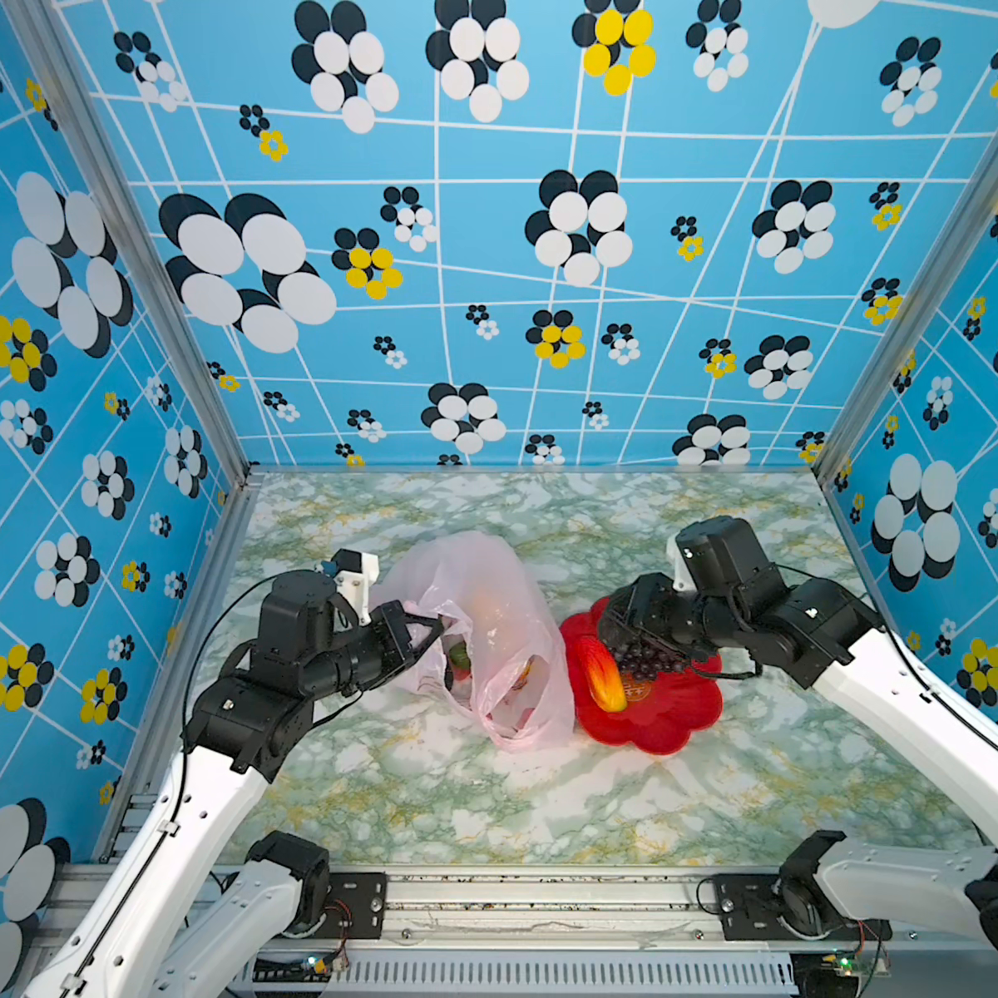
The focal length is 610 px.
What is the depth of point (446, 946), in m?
0.735
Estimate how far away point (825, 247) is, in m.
0.926
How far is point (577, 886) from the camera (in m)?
0.779
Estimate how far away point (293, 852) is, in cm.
67.1
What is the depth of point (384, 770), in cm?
86.5
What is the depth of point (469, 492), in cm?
119.4
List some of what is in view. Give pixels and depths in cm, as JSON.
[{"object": "aluminium front rail frame", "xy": [449, 933], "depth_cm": 74.0}]
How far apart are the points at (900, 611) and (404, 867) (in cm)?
91.0
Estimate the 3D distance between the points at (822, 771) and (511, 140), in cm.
96.7
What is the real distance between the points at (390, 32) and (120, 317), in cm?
53.4
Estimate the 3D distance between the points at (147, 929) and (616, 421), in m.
1.027
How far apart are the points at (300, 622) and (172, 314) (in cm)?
70.2
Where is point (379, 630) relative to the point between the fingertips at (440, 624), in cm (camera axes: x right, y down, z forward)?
-5.5, -0.8, -8.7
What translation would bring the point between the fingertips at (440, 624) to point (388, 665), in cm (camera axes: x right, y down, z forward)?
-4.5, 2.7, -9.1
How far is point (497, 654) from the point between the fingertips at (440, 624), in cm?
13.7
